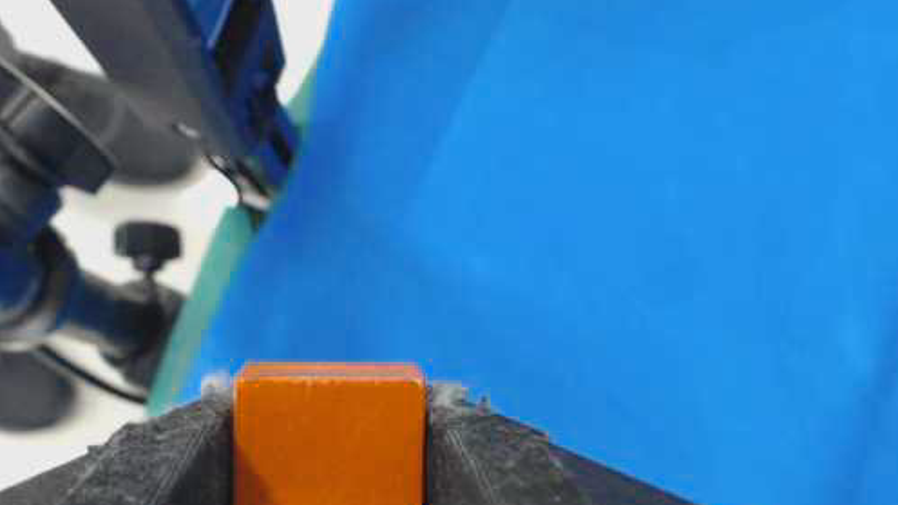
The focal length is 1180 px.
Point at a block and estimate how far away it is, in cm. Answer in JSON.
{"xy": [330, 464], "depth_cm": 13.8}
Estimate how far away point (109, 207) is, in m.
1.223
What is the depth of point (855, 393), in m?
0.407
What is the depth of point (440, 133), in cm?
43.1
